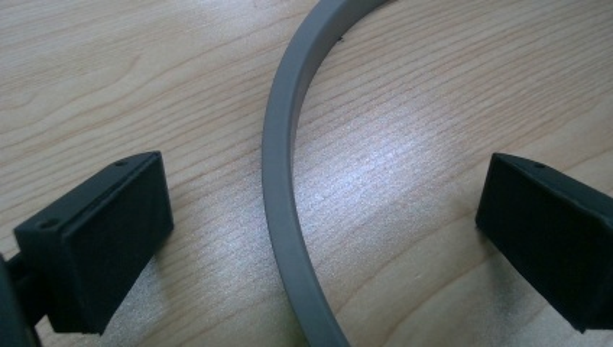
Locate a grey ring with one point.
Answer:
(278, 181)

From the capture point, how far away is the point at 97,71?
11.6 cm

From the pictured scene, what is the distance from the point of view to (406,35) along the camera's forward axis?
0.126 metres

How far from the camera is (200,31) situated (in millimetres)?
124

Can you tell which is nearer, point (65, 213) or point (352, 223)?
point (65, 213)

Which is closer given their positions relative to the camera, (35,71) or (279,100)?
(279,100)

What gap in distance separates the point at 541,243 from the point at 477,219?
0.029 meters

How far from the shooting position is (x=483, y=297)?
0.293 feet

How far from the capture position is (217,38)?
4.85 inches

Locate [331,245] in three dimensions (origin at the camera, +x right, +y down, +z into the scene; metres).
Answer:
(0.008, 0.021, 0.094)

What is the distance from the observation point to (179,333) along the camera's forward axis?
84mm

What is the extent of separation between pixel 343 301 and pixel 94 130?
9.9 centimetres

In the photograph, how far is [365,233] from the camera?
0.095 metres

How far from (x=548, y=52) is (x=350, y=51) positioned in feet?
0.260

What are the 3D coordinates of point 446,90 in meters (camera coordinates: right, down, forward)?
(0.052, -0.031, 0.116)

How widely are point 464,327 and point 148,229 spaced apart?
8.7 cm

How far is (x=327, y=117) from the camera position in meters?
0.110

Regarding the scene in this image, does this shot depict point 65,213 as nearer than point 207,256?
Yes
